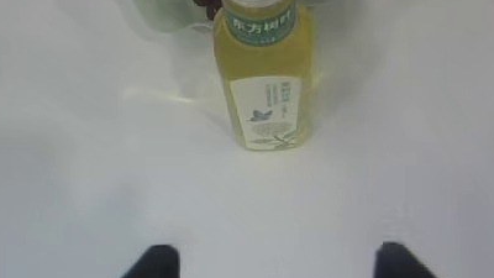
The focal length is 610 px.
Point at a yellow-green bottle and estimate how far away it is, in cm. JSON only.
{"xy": [262, 29], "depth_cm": 32.9}
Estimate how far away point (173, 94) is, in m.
0.50
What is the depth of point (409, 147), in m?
0.47
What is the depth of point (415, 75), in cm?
49.7
